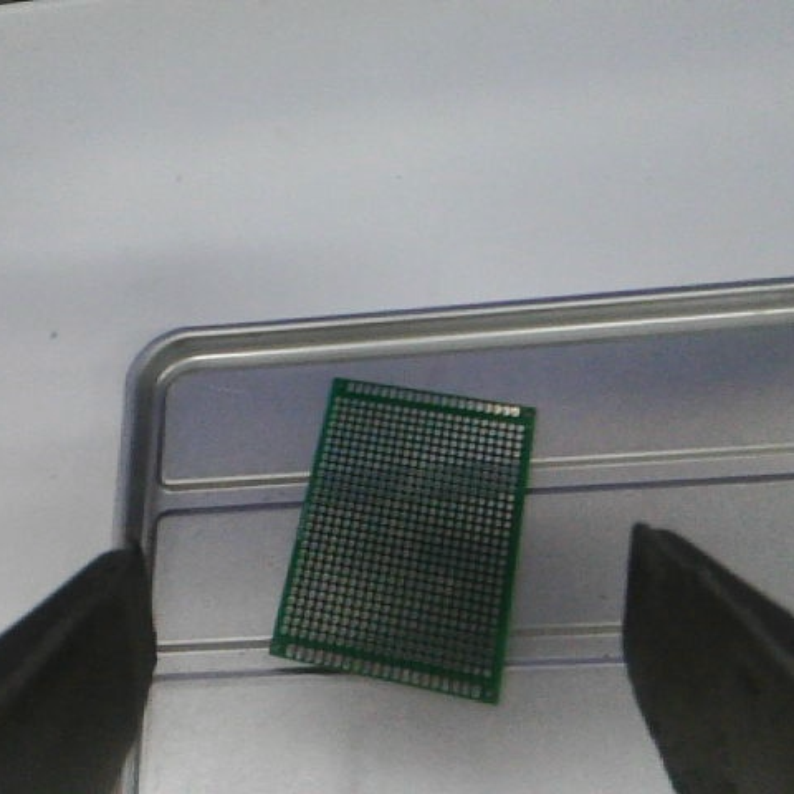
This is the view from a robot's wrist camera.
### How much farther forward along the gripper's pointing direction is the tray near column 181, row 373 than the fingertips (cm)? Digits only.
13.8

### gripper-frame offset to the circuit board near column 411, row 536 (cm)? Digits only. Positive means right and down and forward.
(0.7, 4.8, 9.6)

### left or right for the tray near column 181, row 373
left

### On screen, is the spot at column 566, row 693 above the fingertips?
No

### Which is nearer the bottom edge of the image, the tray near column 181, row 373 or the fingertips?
The fingertips

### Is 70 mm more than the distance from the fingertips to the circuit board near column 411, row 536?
No

